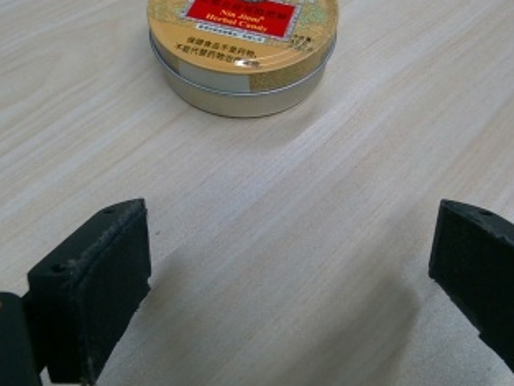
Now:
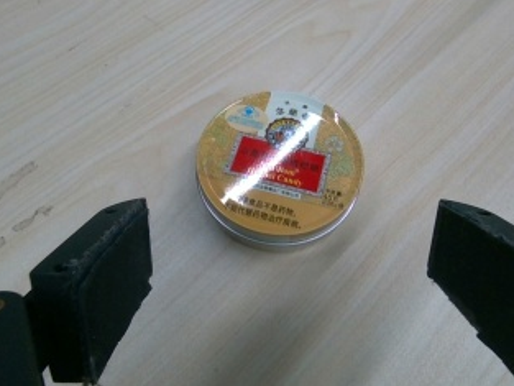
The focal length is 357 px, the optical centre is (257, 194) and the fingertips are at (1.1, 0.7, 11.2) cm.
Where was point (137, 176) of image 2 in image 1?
[88, 46]
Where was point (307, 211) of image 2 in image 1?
[271, 53]
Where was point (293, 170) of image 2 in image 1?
[257, 17]
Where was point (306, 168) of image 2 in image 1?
[272, 16]
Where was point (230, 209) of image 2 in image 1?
[182, 49]
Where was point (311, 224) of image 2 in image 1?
[274, 64]
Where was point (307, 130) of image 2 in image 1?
out of view
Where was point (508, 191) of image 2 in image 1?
[502, 71]
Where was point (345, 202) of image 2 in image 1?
[315, 47]
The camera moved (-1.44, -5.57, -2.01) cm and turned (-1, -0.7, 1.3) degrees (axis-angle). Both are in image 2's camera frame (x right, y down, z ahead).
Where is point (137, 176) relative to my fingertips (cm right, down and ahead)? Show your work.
In image 1: (88, 46)
Lens distortion: small
Without the rotation = (88, 46) rotated by (1, 0.7, -1.3) degrees = (89, 43)
Disparity in y = 43 − 176 = -133 px
Pixels from centre = 43 − 194 = -151 px
Depth = (focal length × move down − pixels from centre × move ahead) ÷ disparity = (357 × (-5.57) − (-151) × (-2.01)) ÷ (-133) = (-1988.49 − 303.51) ÷ (-133) = -2292 ÷ (-133) = 17.2 cm
Right of the camera = (x − centre x) × depth ÷ focal length = (137 − 257) × 17.2 ÷ 357 = -5.8 cm
Down from the camera = (y − centre y) × depth ÷ focal length = (176 − 194) × 17.2 ÷ 357 = -0.9 cm
Offset = (right, down, depth) − fingertips = (-5.8, -0.9, 17.2) − (1.1, 0.7, 11.2) = (-6.9, -1.6, 6.0) cm
If I closed now, would that point be between the fingertips? no
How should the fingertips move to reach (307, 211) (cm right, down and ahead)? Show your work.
In image 1: (271, 53)
Lens distortion: small
Without the rotation = (271, 53) rotated by (1, 0.7, -1.3) degrees = (272, 45)
Disparity in y = 45 − 211 = -166 px
Pixels from centre = 45 − 194 = -149 px
Depth = (focal length × move down − pixels from centre × move ahead) ÷ disparity = (357 × (-5.57) − (-149) × (-2.01)) ÷ (-166) = (-1988.49 − 299.49) ÷ (-166) = -2287.98 ÷ (-166) = 13.8 cm
Right of the camera = (x − centre x) × depth ÷ focal length = (307 − 257) × 13.8 ÷ 357 = 1.9 cm
Down from the camera = (y − centre y) × depth ÷ focal length = (211 − 194) × 13.8 ÷ 357 = 0.7 cm
Offset = (right, down, depth) − fingertips = (1.9, 0.7, 13.8) − (1.1, 0.7, 11.2) = (0.8, 0.0, 2.6) cm
If I closed now, would that point be between the fingertips? no
